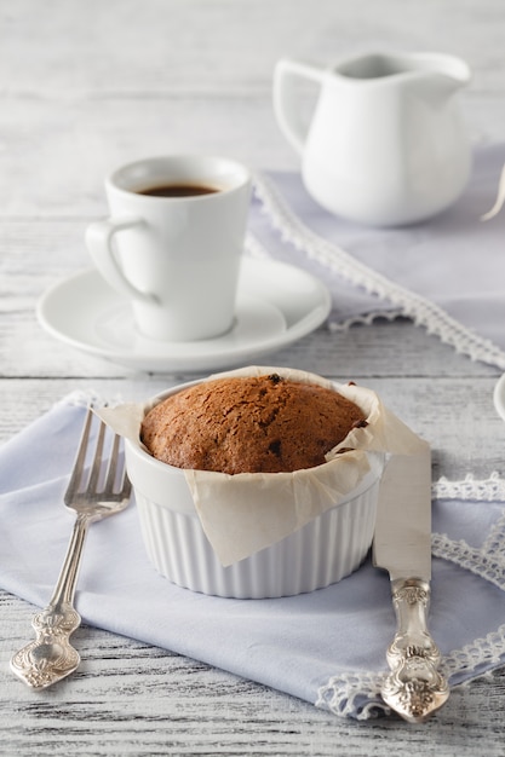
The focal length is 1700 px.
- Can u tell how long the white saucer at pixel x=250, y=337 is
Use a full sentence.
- The true length of the white saucer at pixel x=250, y=337, not its pixel size, is 14.2 centimetres.
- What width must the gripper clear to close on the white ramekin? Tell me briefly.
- The white ramekin is roughly 8.4 centimetres across.
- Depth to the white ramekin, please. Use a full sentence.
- The camera sees the white ramekin at a depth of 61.6 centimetres.
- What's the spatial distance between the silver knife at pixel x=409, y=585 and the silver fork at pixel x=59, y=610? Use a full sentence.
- Going straight from the silver knife at pixel x=409, y=585 to the silver fork at pixel x=59, y=610 covers 12.6 centimetres.
